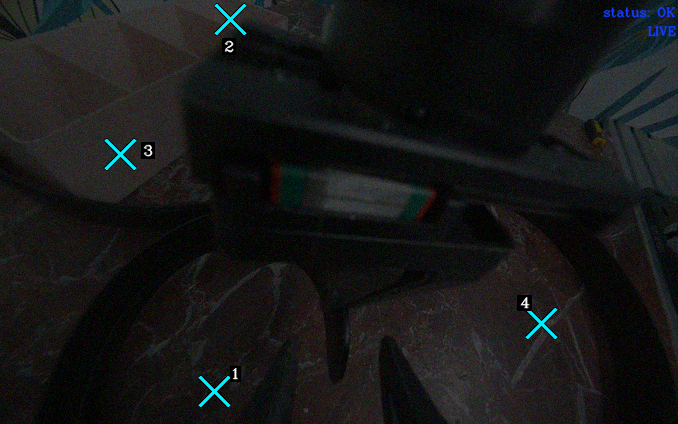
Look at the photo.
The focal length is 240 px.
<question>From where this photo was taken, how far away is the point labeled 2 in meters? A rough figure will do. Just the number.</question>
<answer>0.33</answer>
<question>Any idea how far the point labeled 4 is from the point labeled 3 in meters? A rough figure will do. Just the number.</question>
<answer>0.38</answer>
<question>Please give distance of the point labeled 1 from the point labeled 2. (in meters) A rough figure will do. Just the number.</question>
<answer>0.40</answer>
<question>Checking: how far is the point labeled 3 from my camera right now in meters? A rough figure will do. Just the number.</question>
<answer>0.19</answer>
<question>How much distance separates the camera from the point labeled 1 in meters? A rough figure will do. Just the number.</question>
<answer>0.15</answer>
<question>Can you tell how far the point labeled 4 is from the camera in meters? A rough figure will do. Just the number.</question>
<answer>0.21</answer>
